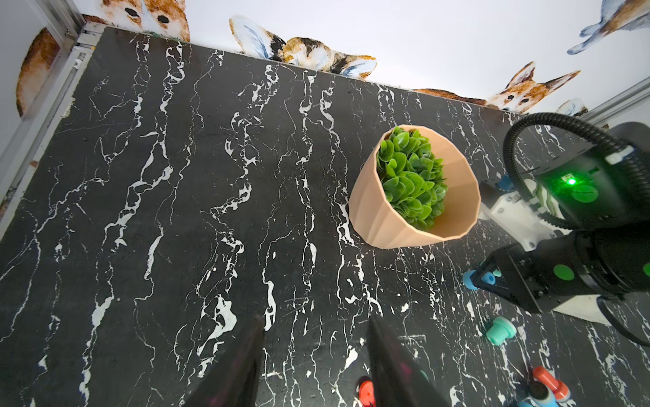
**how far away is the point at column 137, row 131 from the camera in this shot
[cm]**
31 cm, roughly.

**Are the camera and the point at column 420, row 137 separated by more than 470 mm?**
nope

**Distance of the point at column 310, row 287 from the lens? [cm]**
Looks like 30 cm.

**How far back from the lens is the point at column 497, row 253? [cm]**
26 cm or so.

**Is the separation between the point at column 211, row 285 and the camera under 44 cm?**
yep

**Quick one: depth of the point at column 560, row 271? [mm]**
It's 220 mm away.

